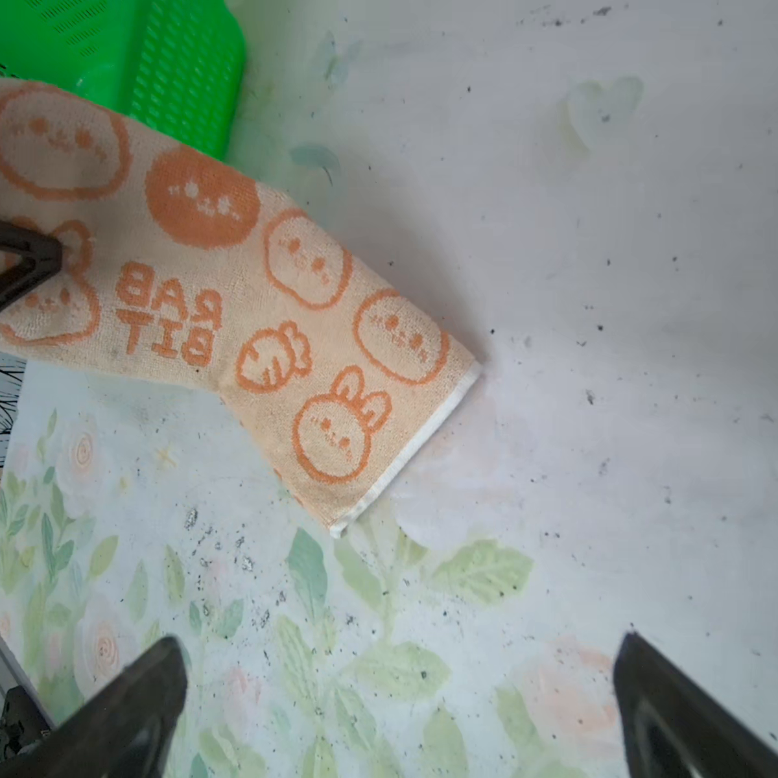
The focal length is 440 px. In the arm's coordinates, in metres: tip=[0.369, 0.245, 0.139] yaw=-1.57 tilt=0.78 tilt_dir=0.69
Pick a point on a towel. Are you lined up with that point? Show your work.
Towel: at (205, 290)
Spot straight below the gripper: (541, 551)
Error right in the image ≈ -0.154 m
Error up in the image ≈ 0.126 m
Image right, in the arm's axes = (cos(yaw), sin(yaw)) = (cos(-1.57), sin(-1.57)) = (0.001, -1.000)
Image up, in the arm's axes = (-sin(yaw), cos(yaw)) = (1.000, 0.001)
Move = error right · image right + error up · image up = -0.154 · (0.001, -1.000) + 0.126 · (1.000, 0.001) = (0.126, 0.154) m
Target = tip + move = (0.369, 0.245) + (0.126, 0.154) = (0.495, 0.399) m
Length of the move = √(0.126² + 0.154²) = 0.199 m
Lined up (within 0.02 m)? 0.199 ≥ 0.02, so no
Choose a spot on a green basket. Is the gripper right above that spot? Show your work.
Green basket: at (153, 58)
Spot straight below the gripper: (541, 551)
Error right in the image ≈ -0.211 m
Error up in the image ≈ 0.278 m
Image right, in the arm's axes = (cos(yaw), sin(yaw)) = (cos(-1.57), sin(-1.57)) = (0.001, -1.000)
Image up, in the arm's axes = (-sin(yaw), cos(yaw)) = (1.000, 0.001)
Move = error right · image right + error up · image up = -0.211 · (0.001, -1.000) + 0.278 · (1.000, 0.001) = (0.278, 0.211) m
Target = tip + move = (0.369, 0.245) + (0.278, 0.211) = (0.647, 0.456) m
Length of the move = √(0.278² + 0.211²) = 0.349 m
Lined up (within 0.02 m)? 0.349 ≥ 0.02, so no
